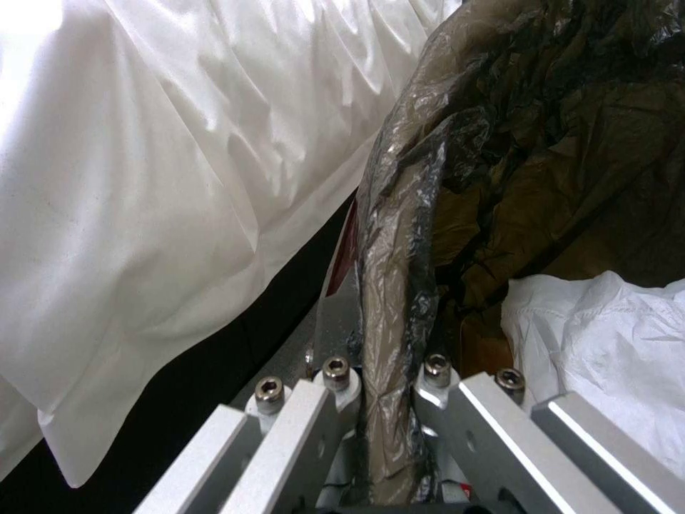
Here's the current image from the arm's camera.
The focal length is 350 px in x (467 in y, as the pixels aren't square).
(1) Pick the nearer of the surface at (145, 70) and the surface at (79, 68).
Solution: surface at (79, 68)
(2) How far does the surface at (16, 363) lie from the point of view of this shot, in cm?
Solution: 14.5
(3) Between the surface at (280, 158) and the surface at (88, 263), which is further from where the shot was taken?
Solution: surface at (280, 158)
(4) what's the real distance the surface at (528, 58) to the surface at (79, 68)
Use cm.
Solution: 21.7
(5) Where along the depth axis is the surface at (528, 58), counting from the camera, in cm?
Solution: 16.6
(6) In this picture, how far from the camera is the surface at (118, 109), in cm?
Solution: 18.5
